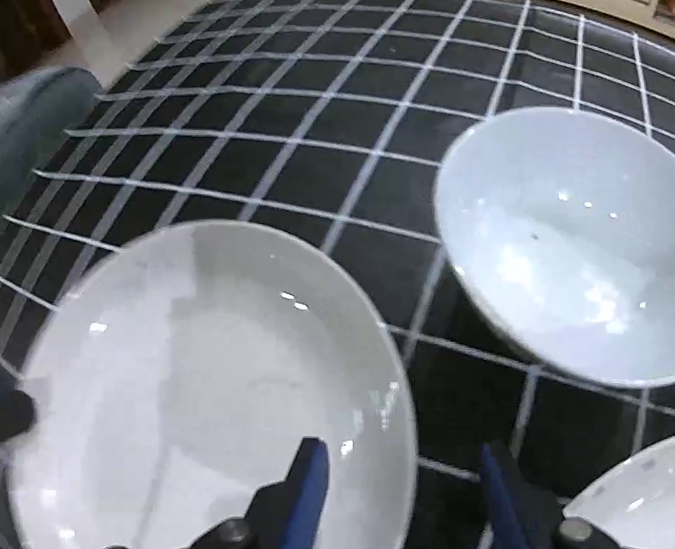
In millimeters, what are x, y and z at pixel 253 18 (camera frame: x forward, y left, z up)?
(306, 78, 216)

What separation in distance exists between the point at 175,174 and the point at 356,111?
100 mm

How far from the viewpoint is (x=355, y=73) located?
0.23 meters

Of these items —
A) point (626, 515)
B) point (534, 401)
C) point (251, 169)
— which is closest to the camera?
point (626, 515)

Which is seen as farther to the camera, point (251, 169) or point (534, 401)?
point (251, 169)

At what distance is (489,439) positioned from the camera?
0.12 m

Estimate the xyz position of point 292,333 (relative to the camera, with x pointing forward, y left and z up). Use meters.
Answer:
(0.147, 0.016, -0.020)

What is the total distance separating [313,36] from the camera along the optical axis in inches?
10.49

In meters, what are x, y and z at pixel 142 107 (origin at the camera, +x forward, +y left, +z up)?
(0.260, 0.138, 0.120)

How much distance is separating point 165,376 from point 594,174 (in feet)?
0.59

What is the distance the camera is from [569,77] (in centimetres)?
21.3

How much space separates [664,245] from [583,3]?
1.32m

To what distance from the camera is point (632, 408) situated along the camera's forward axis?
11.7 cm

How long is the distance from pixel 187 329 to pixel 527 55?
250 millimetres

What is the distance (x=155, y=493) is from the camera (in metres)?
0.13

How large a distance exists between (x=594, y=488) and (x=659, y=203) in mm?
104

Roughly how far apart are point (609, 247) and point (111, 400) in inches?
7.96

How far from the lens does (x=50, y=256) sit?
204mm

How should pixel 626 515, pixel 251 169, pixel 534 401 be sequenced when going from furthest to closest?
pixel 251 169
pixel 534 401
pixel 626 515

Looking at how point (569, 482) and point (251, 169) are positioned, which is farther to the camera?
point (251, 169)

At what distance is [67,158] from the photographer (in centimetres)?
25.1

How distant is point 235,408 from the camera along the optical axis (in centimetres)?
13.8

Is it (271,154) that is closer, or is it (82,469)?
(82,469)
